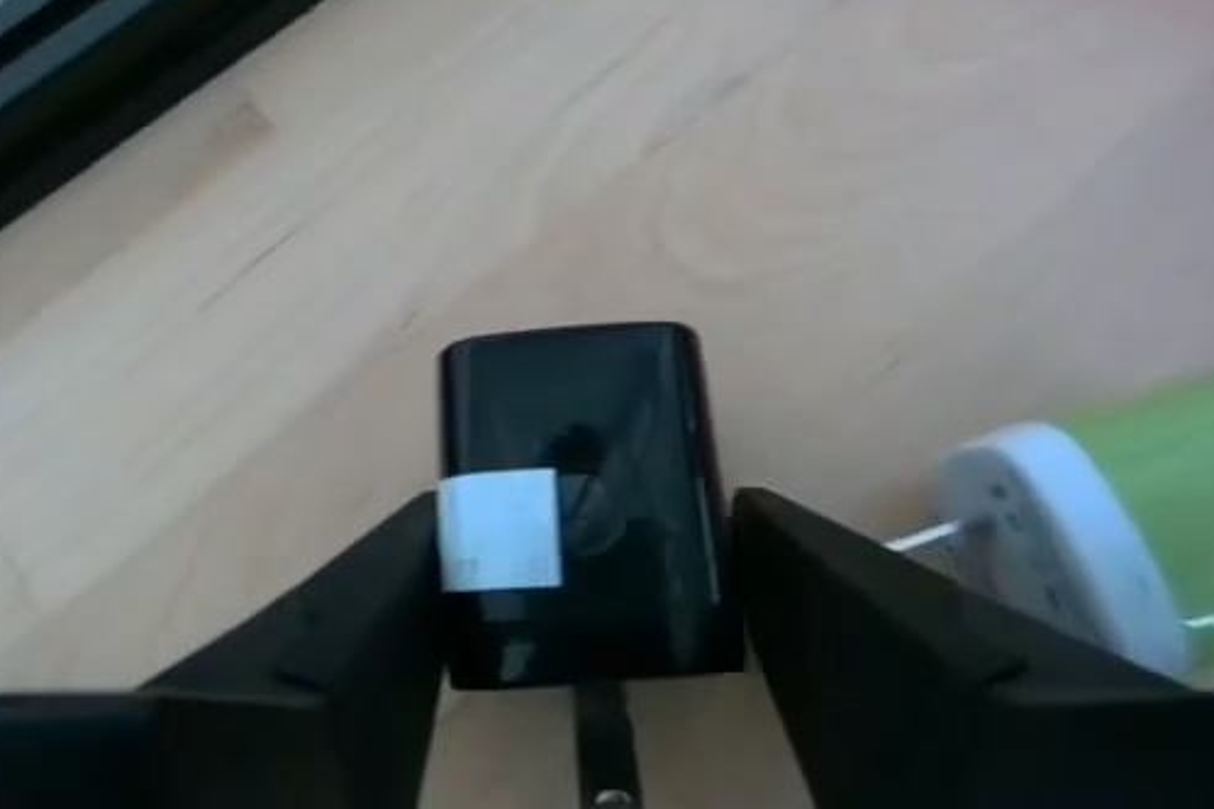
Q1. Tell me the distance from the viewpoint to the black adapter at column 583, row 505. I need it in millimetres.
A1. 89 millimetres

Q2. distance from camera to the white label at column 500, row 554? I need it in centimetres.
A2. 8.8 centimetres

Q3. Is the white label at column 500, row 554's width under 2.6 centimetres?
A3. yes

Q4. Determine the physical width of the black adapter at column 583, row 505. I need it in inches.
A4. 1.3 inches

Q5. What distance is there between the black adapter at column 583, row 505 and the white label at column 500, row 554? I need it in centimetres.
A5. 1.1 centimetres

